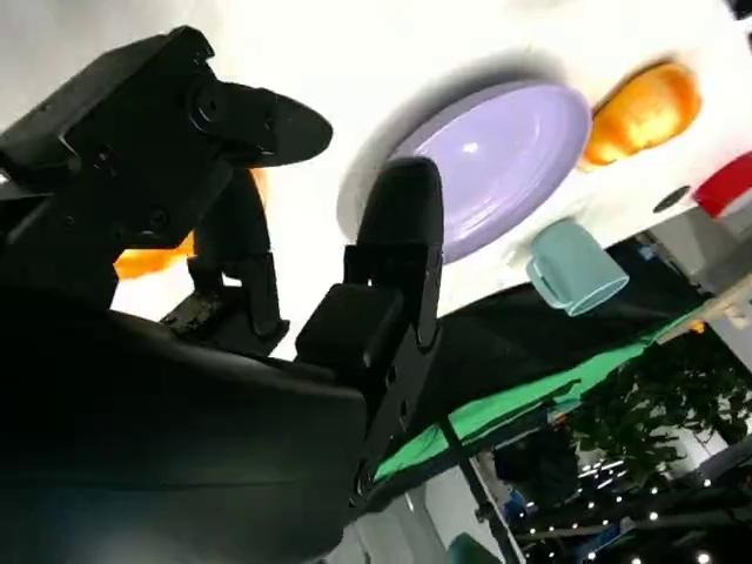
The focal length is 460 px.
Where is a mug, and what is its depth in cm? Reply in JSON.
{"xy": [576, 276], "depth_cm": 50.2}
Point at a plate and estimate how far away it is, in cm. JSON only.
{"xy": [505, 165], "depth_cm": 37.0}
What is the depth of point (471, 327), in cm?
96.8
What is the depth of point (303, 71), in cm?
22.1
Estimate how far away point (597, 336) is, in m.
1.008
